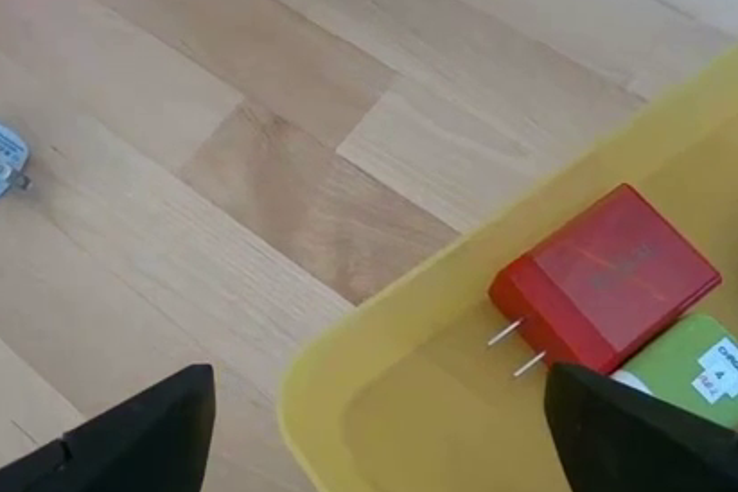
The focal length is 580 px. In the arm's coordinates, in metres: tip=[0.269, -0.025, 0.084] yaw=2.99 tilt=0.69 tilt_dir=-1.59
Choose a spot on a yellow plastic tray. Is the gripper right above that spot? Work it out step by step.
Yellow plastic tray: at (354, 392)
Where the gripper would land: (396, 435)
Error right in the image ≈ -0.014 m
Error up in the image ≈ 0.015 m
Image right, in the arm's axes = (cos(yaw), sin(yaw)) = (cos(2.99), sin(2.99)) = (-0.989, 0.151)
Image up, in the arm's axes = (-sin(yaw), cos(yaw)) = (-0.151, -0.989)
Move = error right × image right + error up × image up = -0.014 × (-0.989, 0.151) + 0.015 × (-0.151, -0.989) = (0.012, -0.017) m
Goal = tip + move = (0.269, -0.025) + (0.012, -0.017) = (0.281, -0.042) m
Length of the move = √(0.012² + (-0.017)²) = 0.021 m
Lined up (within 0.02 m)? 0.021 ≥ 0.02, so no
